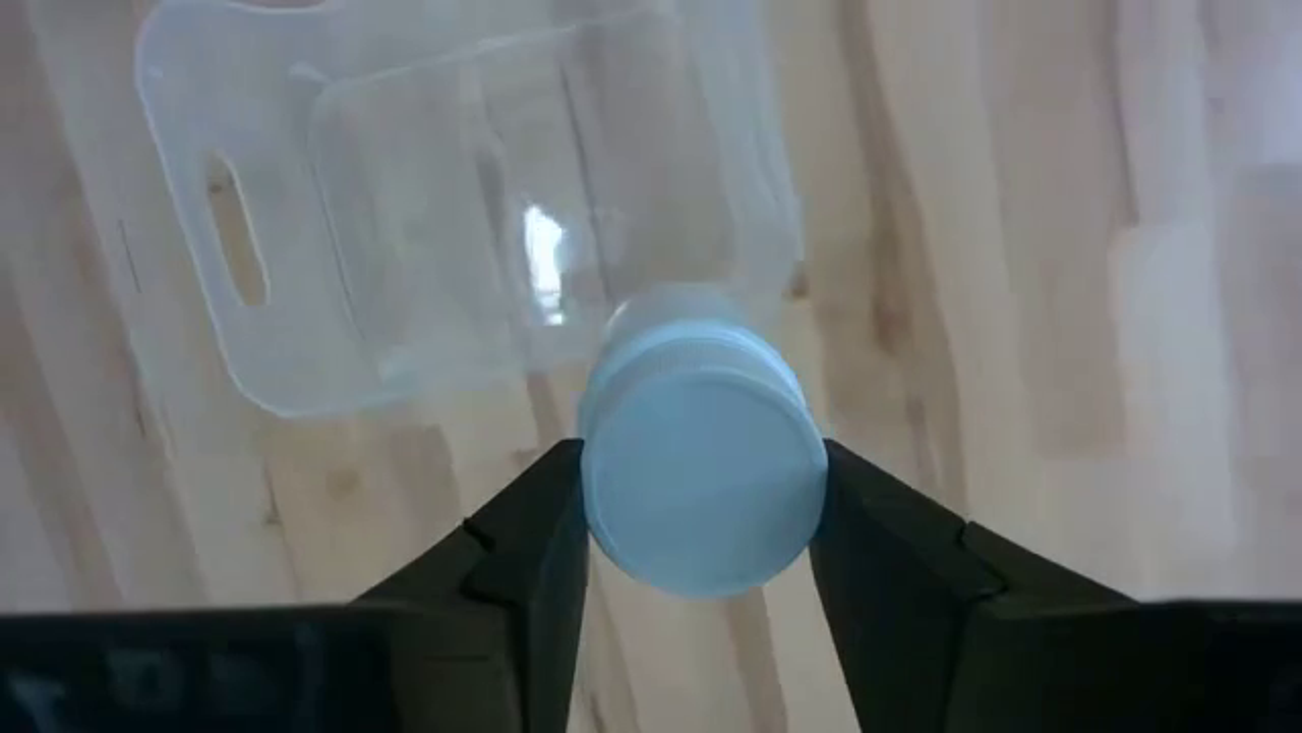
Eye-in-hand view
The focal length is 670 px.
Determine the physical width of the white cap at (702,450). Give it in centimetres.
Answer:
About 3 cm.
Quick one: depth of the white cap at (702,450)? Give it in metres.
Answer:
About 0.09 m.
